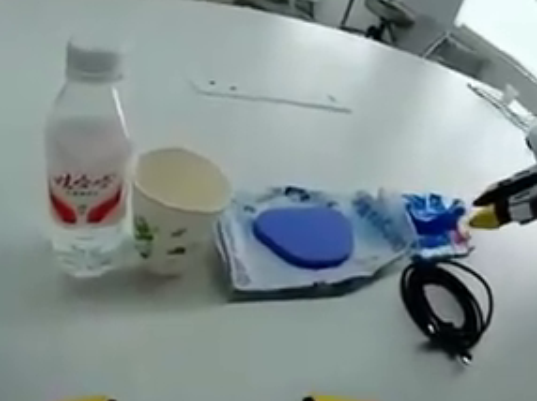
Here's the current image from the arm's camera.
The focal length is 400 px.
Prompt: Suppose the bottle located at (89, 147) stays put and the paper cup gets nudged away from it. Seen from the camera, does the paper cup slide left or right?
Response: Right

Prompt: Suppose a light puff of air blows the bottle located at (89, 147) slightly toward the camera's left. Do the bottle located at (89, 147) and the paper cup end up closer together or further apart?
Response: Further apart

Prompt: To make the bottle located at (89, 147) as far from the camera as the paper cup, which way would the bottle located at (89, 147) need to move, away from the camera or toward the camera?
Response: Away from the camera

